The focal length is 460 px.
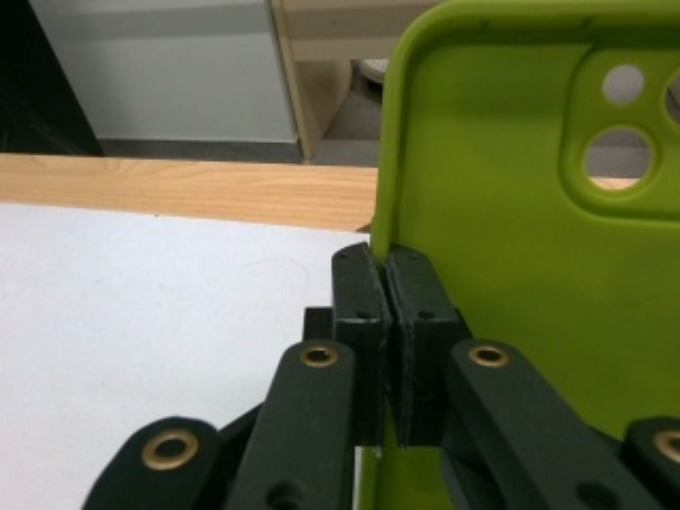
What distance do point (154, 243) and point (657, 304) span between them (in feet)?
0.836

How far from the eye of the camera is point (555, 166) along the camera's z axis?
0.330 feet

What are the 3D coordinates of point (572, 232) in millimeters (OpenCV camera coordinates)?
(52, -5, 102)

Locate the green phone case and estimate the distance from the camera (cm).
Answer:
[568, 264], 10.4 cm

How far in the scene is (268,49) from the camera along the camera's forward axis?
127.4 cm

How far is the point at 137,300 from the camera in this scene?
0.800 ft

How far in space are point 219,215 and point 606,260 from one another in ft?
0.876

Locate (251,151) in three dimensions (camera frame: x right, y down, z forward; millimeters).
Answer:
(-290, -338, 1515)

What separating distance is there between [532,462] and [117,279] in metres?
0.256

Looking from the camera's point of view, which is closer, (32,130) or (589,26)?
(589,26)

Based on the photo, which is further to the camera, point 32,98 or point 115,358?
point 32,98

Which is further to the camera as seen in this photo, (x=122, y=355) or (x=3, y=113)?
(x=3, y=113)

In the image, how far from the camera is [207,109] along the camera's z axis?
4.769ft

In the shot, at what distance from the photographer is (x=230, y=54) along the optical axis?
1.304m

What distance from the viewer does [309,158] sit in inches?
59.38

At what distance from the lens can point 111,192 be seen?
368 millimetres

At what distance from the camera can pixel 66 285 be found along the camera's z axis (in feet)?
0.854

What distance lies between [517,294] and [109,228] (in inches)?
10.63
